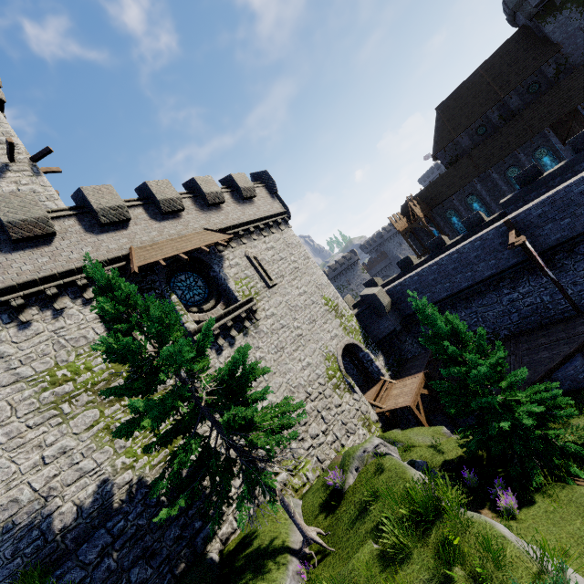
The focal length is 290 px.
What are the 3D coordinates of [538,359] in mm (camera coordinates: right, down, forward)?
(13525, 3725, 16000)

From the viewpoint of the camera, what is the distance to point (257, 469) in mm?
8719

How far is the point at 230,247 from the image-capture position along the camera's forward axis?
17.3 m

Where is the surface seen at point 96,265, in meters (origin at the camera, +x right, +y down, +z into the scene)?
(-5.70, -0.78, 8.51)

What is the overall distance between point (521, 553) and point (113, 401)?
11930mm

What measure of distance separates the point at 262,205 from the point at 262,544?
18.0 meters

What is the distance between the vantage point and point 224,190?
18.7m

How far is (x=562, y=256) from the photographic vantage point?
16.9 metres

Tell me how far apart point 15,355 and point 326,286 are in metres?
16.6

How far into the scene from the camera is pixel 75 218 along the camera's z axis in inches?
482

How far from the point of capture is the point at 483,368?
33.8 feet

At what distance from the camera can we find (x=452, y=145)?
40.3 metres

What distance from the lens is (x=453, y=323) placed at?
11312 mm

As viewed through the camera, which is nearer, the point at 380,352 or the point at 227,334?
the point at 227,334

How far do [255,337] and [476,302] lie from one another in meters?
15.6

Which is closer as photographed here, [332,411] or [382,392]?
[332,411]

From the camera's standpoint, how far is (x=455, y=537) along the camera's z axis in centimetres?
632

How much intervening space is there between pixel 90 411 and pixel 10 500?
267cm

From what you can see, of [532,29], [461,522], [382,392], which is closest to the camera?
[461,522]

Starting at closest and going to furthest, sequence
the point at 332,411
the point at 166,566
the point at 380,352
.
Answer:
the point at 166,566 < the point at 332,411 < the point at 380,352

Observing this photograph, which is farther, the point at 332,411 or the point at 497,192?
the point at 497,192

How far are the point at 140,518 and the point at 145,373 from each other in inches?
181

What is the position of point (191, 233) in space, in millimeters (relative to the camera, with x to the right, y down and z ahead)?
(-5377, -3138, 15570)
